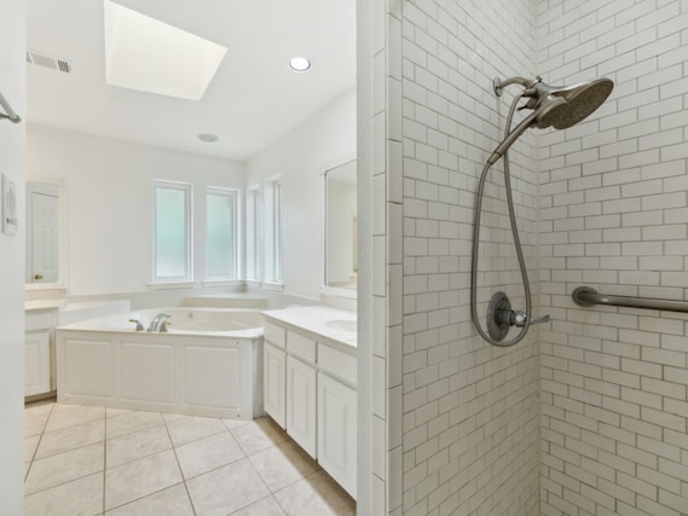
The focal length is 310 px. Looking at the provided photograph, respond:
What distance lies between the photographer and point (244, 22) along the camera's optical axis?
179cm

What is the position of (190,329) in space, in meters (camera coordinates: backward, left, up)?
(-3.41, 1.76, -0.81)

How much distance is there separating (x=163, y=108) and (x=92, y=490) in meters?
2.90

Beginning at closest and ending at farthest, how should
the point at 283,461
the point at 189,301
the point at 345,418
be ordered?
1. the point at 345,418
2. the point at 283,461
3. the point at 189,301

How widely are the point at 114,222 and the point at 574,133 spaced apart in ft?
13.6

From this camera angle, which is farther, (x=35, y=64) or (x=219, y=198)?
(x=219, y=198)

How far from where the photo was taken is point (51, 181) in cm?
304

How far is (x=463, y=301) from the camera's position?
1037 millimetres

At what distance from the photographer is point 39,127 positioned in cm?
299

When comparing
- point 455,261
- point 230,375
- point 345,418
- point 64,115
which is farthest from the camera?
point 64,115

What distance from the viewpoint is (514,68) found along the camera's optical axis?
129cm

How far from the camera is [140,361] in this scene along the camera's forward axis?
249 centimetres

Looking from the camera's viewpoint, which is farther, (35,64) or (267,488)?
(35,64)

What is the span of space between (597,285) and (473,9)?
1156 millimetres

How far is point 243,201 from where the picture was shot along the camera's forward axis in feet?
14.1

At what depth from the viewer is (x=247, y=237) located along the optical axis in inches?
169

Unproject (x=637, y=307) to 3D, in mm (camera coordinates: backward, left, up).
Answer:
(-1183, -1072, -182)

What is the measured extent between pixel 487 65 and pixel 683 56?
64 centimetres

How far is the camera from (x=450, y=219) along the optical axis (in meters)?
0.99

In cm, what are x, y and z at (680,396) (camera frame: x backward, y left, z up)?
(-112, -116, -48)

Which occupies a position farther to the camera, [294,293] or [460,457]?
[294,293]

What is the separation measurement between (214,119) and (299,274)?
5.76 feet

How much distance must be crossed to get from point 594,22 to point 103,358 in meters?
3.80
